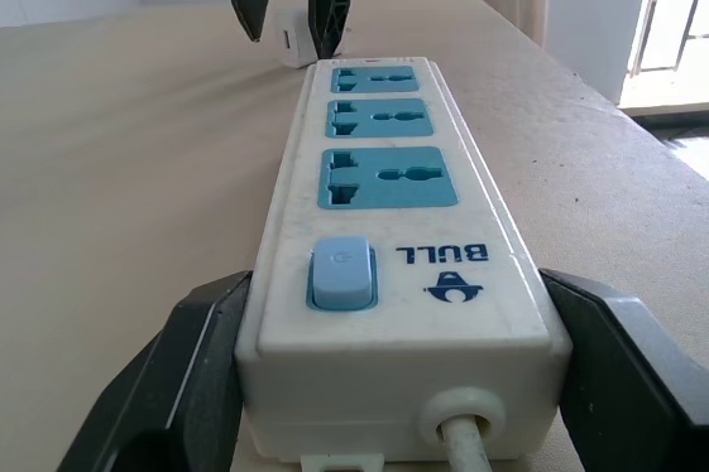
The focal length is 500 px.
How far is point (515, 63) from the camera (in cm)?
31.9
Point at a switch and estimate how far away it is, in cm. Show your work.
Location: (340, 258)
Opposite edges: (312, 273), (372, 273)
Apparent size = 372 - 312 = 60 px
Physical size ≈ 1.0 cm
Distance = focal length * physical size / apparent size = 500 * 1.0 / 60 = 8.3 cm
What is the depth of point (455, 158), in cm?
13.7
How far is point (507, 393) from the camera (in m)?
0.083
